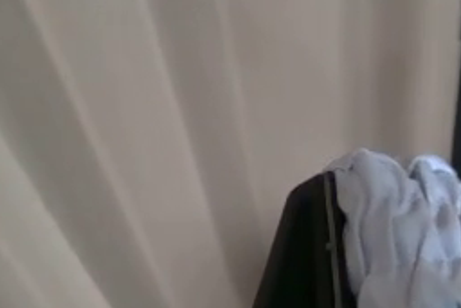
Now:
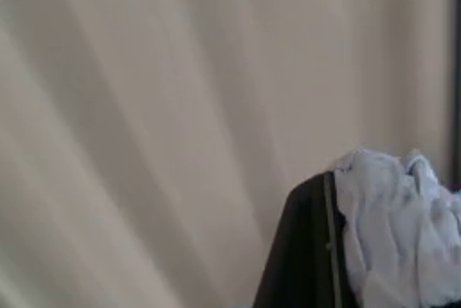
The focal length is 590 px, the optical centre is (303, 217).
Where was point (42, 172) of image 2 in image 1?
[2, 220]
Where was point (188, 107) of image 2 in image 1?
[167, 159]
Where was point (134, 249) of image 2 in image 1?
[99, 303]
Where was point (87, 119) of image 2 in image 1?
[55, 168]
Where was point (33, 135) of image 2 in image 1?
out of view
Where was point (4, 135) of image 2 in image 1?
out of view
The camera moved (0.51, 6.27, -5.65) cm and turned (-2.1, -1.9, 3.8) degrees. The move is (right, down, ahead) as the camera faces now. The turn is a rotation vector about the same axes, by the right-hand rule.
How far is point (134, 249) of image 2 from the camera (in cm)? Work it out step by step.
Same point in image 1: (99, 303)
Lens distortion: small
Corrected for the turn = (99, 303) rotated by (2.1, 1.9, -3.8) degrees = (127, 293)
Disparity in y = 293 - 249 = 44 px
Pixels from centre = 293 - 217 = 76 px
Depth = (focal length * move down - pixels from centre * move ahead) / disparity = (590 * 6.27 - 76 * (-5.65)) / 44 = (3699.3 - (-429.4)) / 44 = 4128.7 / 44 = 93.8 cm
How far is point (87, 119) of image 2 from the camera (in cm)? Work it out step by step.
Same point in image 1: (55, 168)
Lens distortion: small
Corrected for the turn = (55, 168) rotated by (2.1, 1.9, -3.8) degrees = (74, 163)
Disparity in y = 163 - 119 = 44 px
Pixels from centre = 163 - 217 = -54 px
Depth = (focal length * move down - pixels from centre * move ahead) / disparity = (590 * 6.27 - (-54) * (-5.65)) / 44 = (3699.3 - 305.1) / 44 = 3394.2 / 44 = 77.1 cm
